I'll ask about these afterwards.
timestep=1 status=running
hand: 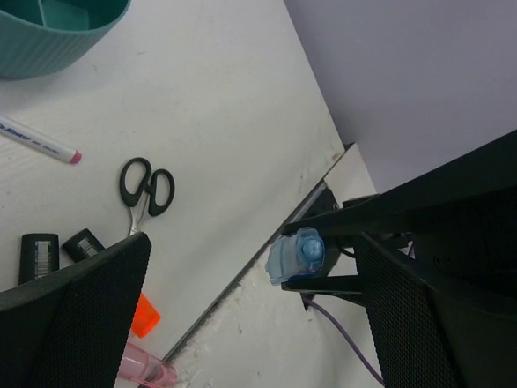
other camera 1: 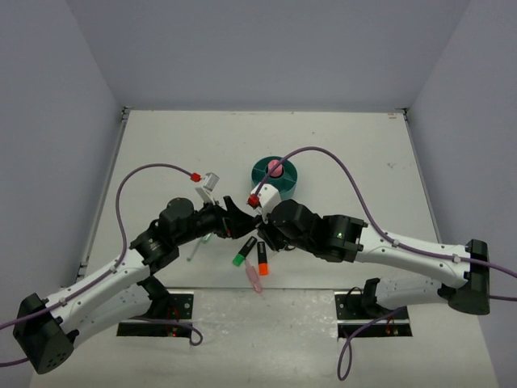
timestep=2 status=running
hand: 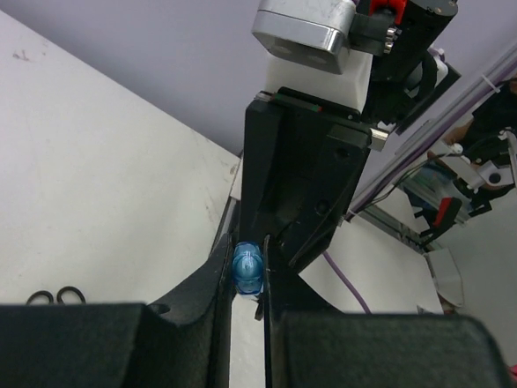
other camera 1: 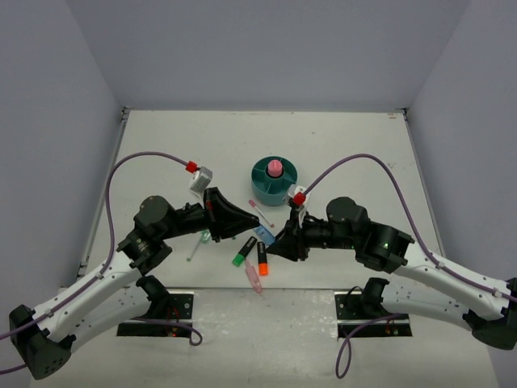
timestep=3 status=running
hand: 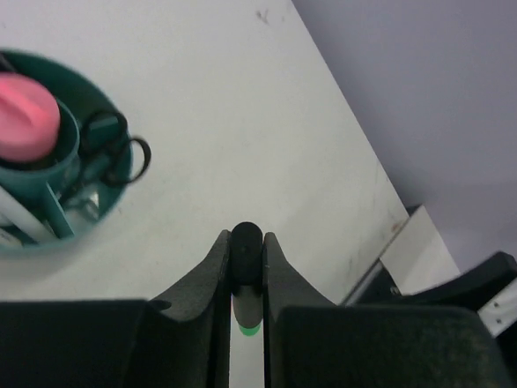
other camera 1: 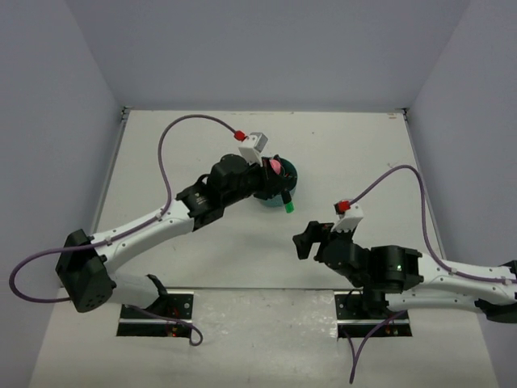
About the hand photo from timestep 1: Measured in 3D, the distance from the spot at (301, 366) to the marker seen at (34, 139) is 41.0 cm.
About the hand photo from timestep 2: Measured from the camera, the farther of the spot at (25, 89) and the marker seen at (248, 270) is the spot at (25, 89).
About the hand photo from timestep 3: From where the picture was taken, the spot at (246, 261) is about 11.7 cm away.
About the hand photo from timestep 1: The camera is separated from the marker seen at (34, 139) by 27.1 cm.
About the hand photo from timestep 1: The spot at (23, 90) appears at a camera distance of 27.9 cm.
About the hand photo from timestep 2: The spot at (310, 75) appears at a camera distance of 18.4 cm.
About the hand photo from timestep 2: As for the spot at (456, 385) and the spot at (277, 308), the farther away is the spot at (277, 308).
